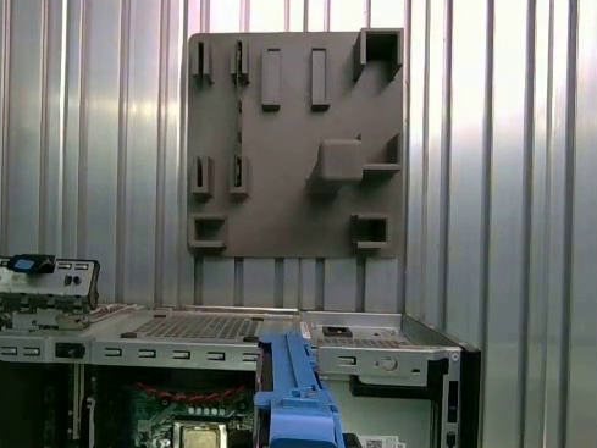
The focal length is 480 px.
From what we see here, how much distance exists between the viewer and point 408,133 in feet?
1.59

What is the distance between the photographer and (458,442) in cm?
30.3

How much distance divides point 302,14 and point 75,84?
235 mm

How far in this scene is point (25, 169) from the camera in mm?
466

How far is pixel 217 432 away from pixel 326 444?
36.2cm

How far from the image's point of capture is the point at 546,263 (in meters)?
0.48

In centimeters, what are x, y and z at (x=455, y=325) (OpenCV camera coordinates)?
(15.3, 9.9, 47.7)

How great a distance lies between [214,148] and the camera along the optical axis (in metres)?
0.47

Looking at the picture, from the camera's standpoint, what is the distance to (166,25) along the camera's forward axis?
0.48 m

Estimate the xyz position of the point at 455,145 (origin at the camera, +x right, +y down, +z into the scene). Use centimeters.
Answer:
(15.2, -7.5, 48.5)

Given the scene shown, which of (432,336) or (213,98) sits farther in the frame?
(213,98)

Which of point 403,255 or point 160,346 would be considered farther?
point 403,255

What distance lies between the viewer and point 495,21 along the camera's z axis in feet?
1.61

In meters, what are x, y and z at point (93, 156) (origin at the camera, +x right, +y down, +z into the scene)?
(-0.204, -0.067, 0.470)

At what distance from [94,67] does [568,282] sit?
512mm

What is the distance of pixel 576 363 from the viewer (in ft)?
1.58

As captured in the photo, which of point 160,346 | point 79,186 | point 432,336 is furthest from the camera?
point 79,186

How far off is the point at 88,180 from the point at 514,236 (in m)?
0.42

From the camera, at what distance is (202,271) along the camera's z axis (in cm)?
46.9

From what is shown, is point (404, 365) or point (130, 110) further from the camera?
point (130, 110)

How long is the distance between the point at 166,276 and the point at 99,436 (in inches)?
6.15

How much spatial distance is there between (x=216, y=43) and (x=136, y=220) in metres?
0.19

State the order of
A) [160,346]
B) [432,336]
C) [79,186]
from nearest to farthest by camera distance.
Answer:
[160,346] → [432,336] → [79,186]
